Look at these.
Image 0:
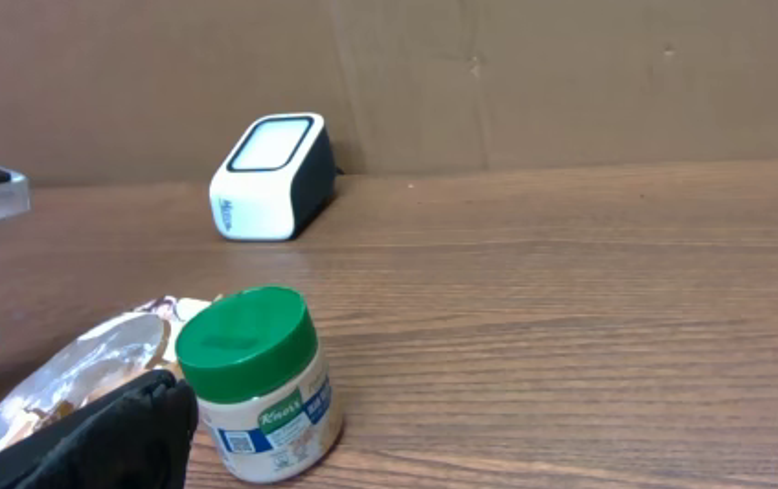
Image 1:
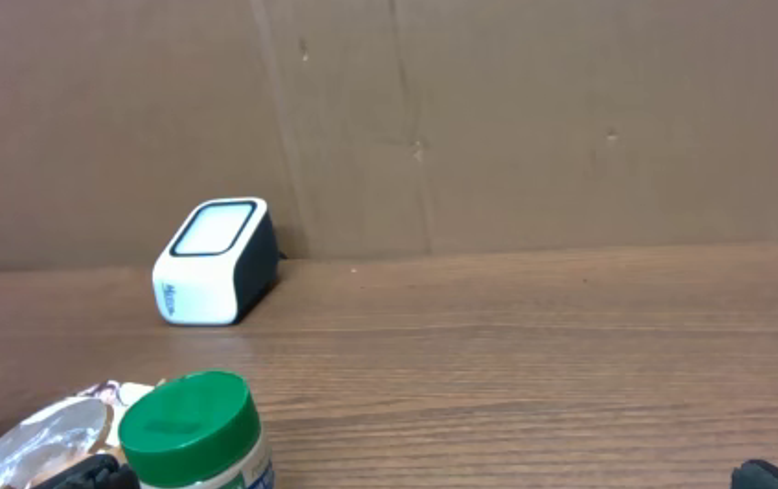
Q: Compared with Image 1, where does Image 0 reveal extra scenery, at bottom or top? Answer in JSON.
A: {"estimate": "bottom"}
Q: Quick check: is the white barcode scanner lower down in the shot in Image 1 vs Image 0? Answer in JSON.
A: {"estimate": "yes"}
